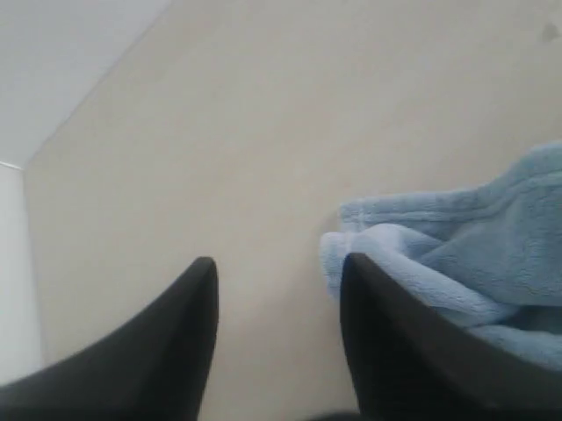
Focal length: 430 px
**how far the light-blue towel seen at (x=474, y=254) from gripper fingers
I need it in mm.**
182 millimetres

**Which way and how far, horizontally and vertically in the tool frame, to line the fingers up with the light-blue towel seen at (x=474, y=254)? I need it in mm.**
115 millimetres right, 55 millimetres down

